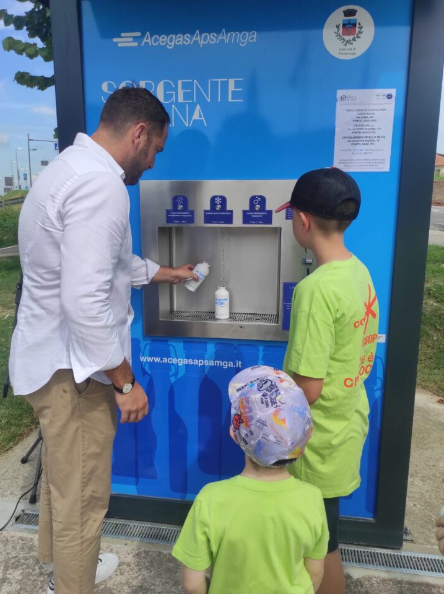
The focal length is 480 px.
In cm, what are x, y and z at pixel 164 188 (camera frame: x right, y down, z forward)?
(-26, -50, 217)

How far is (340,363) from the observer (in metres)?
1.56

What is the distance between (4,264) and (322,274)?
10.5m

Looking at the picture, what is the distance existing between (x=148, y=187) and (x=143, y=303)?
1.81ft

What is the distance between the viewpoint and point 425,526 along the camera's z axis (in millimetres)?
2532

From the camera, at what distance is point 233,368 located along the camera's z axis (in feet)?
7.64

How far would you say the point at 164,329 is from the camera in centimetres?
231

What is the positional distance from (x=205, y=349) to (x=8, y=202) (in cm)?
1632

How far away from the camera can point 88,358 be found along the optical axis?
61.9 inches

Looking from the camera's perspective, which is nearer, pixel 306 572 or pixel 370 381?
pixel 306 572

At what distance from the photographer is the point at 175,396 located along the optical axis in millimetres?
2402

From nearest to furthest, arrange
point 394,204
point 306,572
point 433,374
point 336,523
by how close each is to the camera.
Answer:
point 306,572 < point 336,523 < point 394,204 < point 433,374

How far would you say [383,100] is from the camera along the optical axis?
201cm

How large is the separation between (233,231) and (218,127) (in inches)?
18.6

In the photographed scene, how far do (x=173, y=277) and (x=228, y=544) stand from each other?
128cm

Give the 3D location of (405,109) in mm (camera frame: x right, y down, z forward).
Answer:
(770, -789, 1997)

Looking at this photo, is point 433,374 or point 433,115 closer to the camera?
point 433,115

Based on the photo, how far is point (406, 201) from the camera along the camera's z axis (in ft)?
6.74

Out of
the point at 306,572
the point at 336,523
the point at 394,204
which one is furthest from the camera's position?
the point at 394,204

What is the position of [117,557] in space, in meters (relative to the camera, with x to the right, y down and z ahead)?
(-0.50, 1.26, 2.30)

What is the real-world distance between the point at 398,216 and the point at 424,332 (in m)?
3.81

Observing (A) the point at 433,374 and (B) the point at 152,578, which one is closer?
(B) the point at 152,578

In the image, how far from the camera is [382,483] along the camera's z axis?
232 cm
